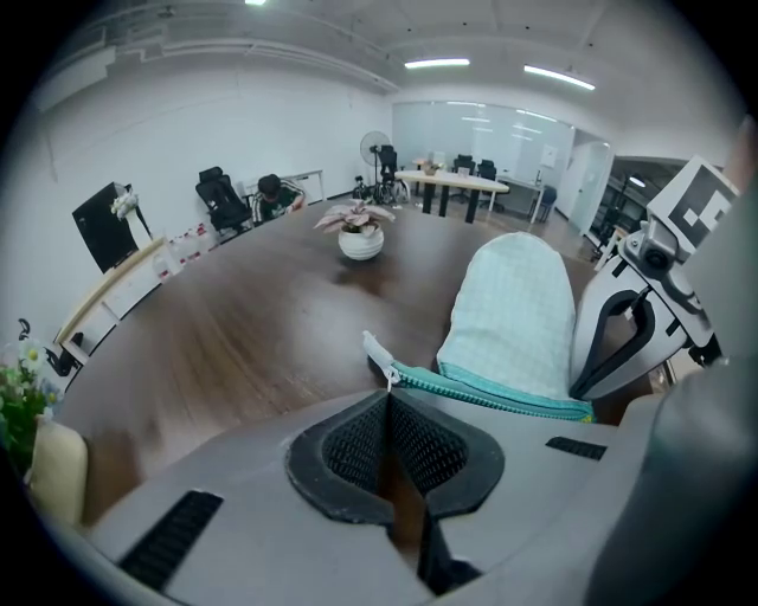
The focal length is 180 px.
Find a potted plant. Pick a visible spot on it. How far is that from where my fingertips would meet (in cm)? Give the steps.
Where the fingertips would meet: pixel (395, 384), depth ≈ 11.0 cm
Potted plant: pixel (357, 221), depth ≈ 19.8 cm
Ahead = object depth - fingertip depth = 19.8 - 11.0 = 8.8 cm
Right of the fingertips ≈ -3.9 cm
Down from the fingertips ≈ -14.7 cm
Distance = √(ahead² + right² + down²) = √(8.8² + (-3.9)² + (-14.7)²) = 17.6 cm
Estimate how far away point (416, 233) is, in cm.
31.3
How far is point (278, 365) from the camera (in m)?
0.130
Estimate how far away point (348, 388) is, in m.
0.119
